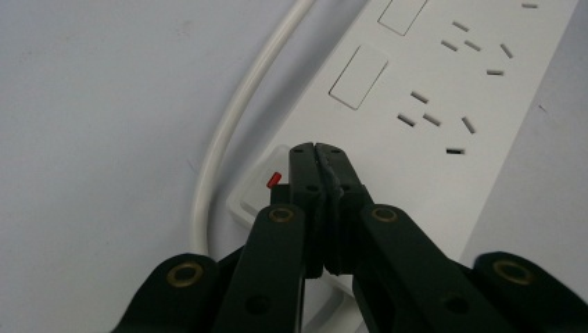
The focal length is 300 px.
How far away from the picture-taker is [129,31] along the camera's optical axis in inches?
6.14

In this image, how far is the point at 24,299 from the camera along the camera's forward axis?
122 millimetres

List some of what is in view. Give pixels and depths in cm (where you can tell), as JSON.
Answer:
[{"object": "small red switch", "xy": [273, 181]}, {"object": "cable", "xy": [229, 125]}, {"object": "strip", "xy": [429, 83], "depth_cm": 12.8}]

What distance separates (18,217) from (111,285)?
0.052 m

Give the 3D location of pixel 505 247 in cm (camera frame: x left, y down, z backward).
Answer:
(-9.8, 3.7, -13.9)

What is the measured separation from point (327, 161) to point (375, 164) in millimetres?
35

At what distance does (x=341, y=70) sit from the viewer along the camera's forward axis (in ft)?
0.418

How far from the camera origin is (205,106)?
0.485 feet

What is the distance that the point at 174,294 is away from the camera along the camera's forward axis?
0.054 m

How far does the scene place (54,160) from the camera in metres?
0.137

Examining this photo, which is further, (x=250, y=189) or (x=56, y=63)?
(x=56, y=63)

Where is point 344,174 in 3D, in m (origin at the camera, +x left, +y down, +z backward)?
(-0.014, 0.002, -0.085)

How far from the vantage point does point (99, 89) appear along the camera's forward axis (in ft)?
0.482

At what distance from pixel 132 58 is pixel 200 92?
0.131 feet

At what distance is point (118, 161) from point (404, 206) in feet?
0.416

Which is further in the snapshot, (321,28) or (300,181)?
(321,28)

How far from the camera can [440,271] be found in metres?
0.057

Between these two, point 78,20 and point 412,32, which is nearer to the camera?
point 412,32
